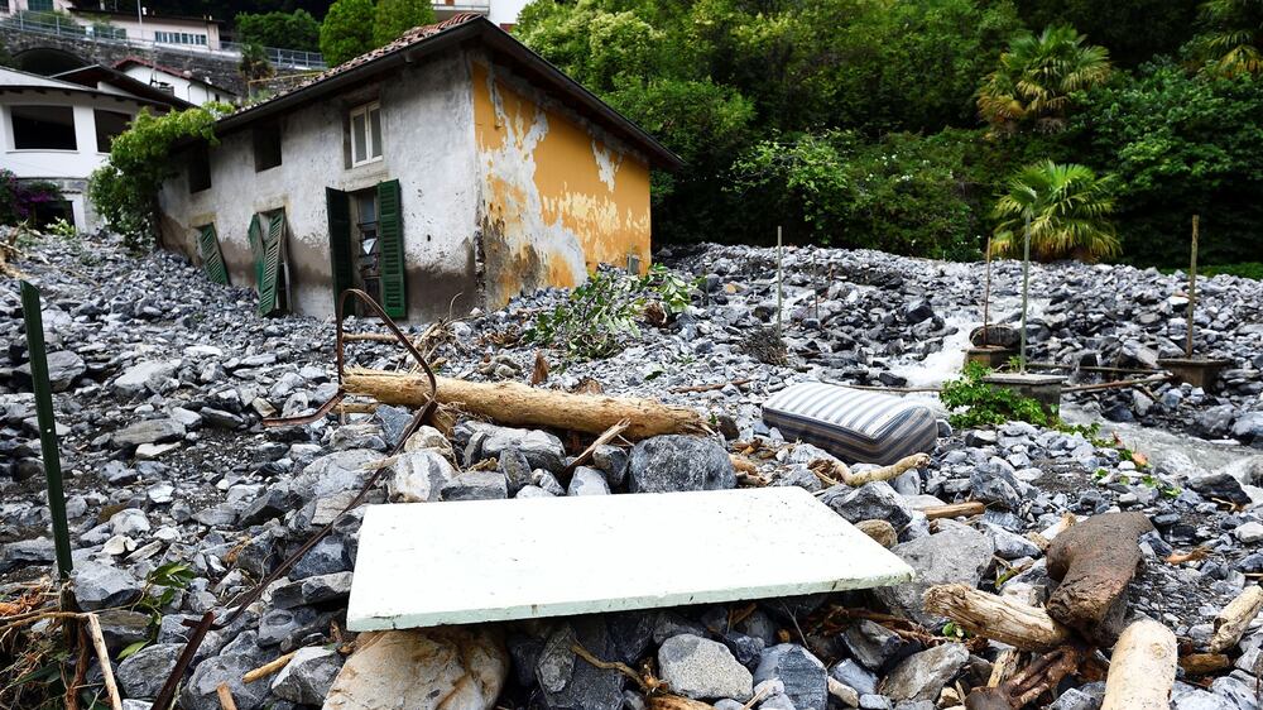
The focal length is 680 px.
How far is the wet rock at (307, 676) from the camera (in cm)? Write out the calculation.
Endpoints: (321, 646), (291, 702)
Physical span ≈ 18.3 cm
Apparent span = √((321 - 291)² + (702 - 646)²) = 64 px
Distance = focal length · physical span / apparent span = 680 · 18.3 / 64 = 194.4 cm
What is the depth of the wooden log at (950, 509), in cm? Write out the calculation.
Endpoints: (924, 514), (985, 507)
Physical span ≈ 27.7 cm
Apparent span = √((985 - 924)² + (514 - 507)²) = 61 px
Distance = focal length · physical span / apparent span = 680 · 27.7 / 61 = 308.8 cm
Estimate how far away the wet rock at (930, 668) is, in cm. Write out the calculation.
Endpoints: (893, 701), (962, 644)
Physical span ≈ 26.3 cm
Apparent span = √((962 - 893)² + (701 - 644)²) = 89 px
Distance = focal length · physical span / apparent span = 680 · 26.3 / 89 = 200.9 cm
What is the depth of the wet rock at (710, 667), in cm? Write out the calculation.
Endpoints: (658, 673), (751, 673)
Physical span ≈ 26.1 cm
Apparent span = 751 - 658 = 93 px
Distance = focal length · physical span / apparent span = 680 · 26.1 / 93 = 190.8 cm
